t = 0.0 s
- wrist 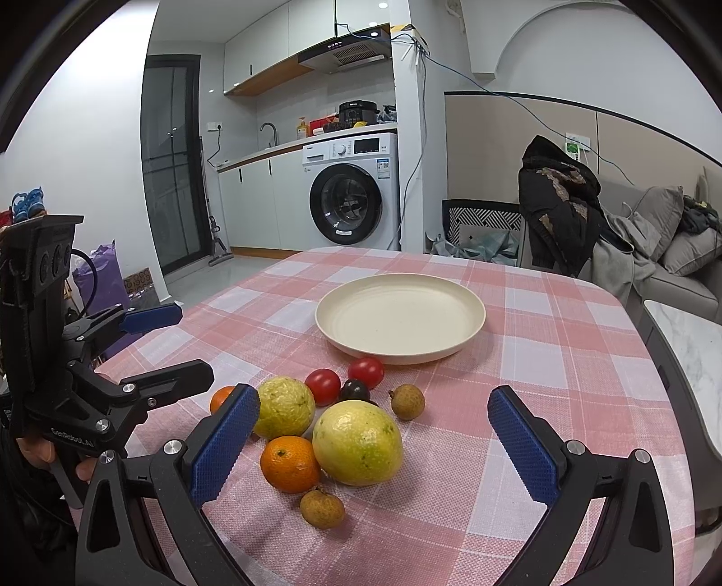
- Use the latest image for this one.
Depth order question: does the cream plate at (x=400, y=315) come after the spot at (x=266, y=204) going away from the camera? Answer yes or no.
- no
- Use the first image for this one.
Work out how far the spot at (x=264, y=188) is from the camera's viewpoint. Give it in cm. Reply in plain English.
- The spot at (x=264, y=188) appears at a camera distance of 199 cm.
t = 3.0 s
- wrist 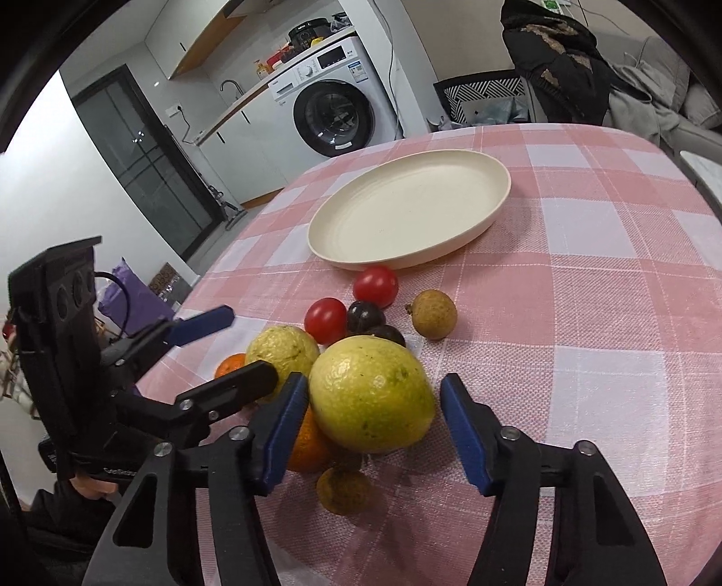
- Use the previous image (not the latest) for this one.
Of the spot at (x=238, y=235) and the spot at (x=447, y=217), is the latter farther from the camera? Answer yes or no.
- no
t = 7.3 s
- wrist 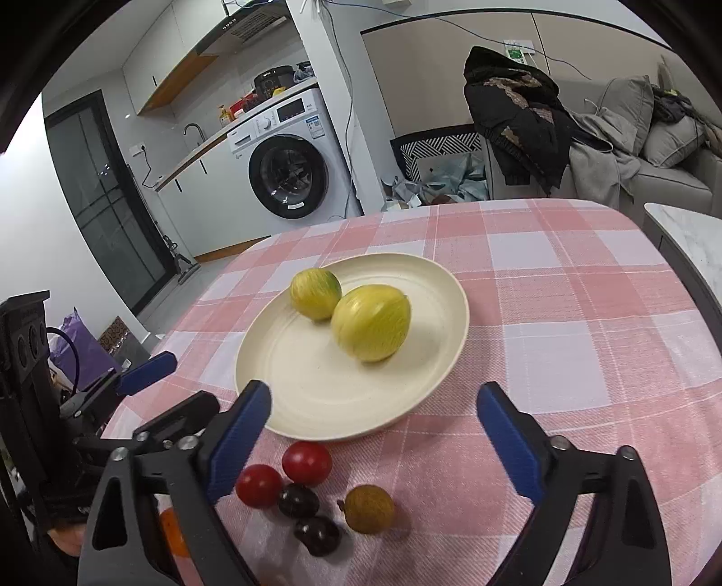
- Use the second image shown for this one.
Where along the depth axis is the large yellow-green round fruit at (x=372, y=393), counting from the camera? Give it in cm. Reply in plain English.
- The range from the camera to the large yellow-green round fruit at (x=372, y=393) is 10 cm.
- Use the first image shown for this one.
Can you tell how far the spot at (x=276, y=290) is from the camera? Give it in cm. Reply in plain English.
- Seen from the camera, the spot at (x=276, y=290) lies at a depth of 45 cm.
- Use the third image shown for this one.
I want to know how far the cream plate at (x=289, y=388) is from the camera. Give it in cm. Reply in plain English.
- The cream plate at (x=289, y=388) has a depth from the camera of 21 cm.
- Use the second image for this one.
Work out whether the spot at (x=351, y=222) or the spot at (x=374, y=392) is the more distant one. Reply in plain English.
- Comparing how far the spot at (x=351, y=222) and the spot at (x=374, y=392) are from the camera, the farther is the spot at (x=351, y=222).
